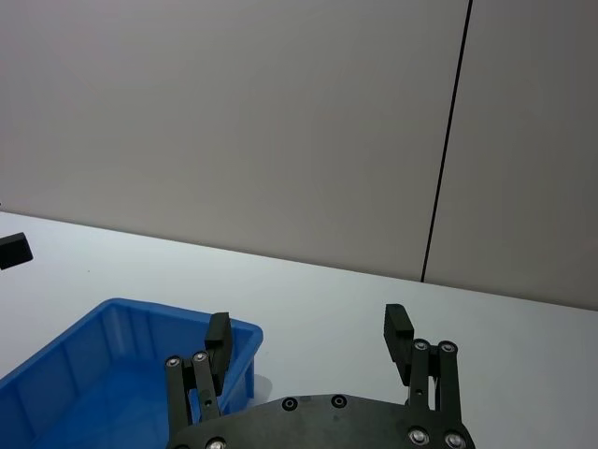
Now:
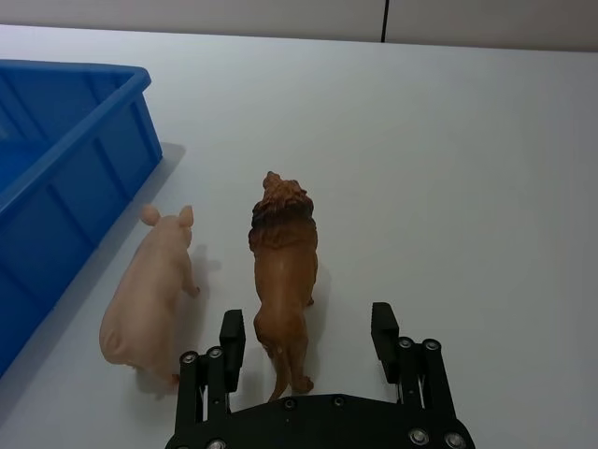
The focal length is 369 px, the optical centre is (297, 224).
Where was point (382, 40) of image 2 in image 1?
[422, 280]
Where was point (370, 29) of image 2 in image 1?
[411, 268]
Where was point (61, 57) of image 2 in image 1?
[159, 269]
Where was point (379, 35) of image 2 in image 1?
[419, 274]
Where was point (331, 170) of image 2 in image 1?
hidden
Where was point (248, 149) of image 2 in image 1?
[325, 390]
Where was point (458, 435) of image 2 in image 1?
on the gripper
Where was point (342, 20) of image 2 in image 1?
[389, 261]
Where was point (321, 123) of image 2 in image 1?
[385, 367]
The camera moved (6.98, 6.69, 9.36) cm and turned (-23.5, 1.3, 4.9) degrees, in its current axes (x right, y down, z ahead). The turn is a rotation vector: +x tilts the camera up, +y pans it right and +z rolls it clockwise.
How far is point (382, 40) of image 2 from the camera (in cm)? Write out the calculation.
In image 1: (422, 280)
Lens distortion: small
Without the rotation = (422, 280) rotated by (23.5, -1.3, -4.9) degrees = (414, 115)
Disparity in y = 115 - 40 = 75 px
Pixels from centre = 115 - 224 = -109 px
Depth = (focal length · move down - pixels from centre · move ahead) / disparity = (369 · 6.69 - (-109) · 9.36) / 75 = (2468.61 - (-1020.24)) / 75 = 3488.85 / 75 = 46.5 cm
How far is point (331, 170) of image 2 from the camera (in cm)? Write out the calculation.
In image 1: hidden, so can't triangulate
Depth ≈ 28.8 cm
